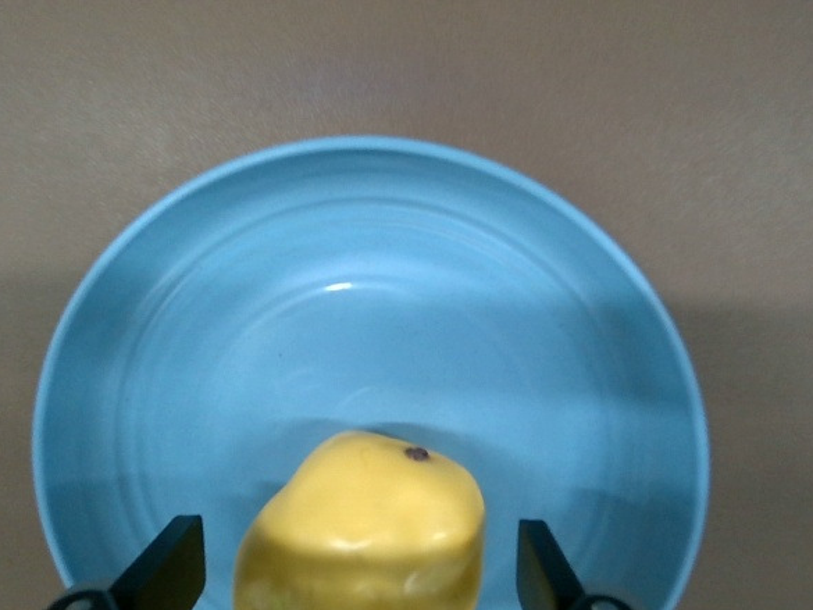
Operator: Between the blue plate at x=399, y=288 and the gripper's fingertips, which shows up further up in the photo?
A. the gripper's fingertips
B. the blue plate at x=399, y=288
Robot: B
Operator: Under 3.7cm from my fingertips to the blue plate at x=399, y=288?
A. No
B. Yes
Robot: A
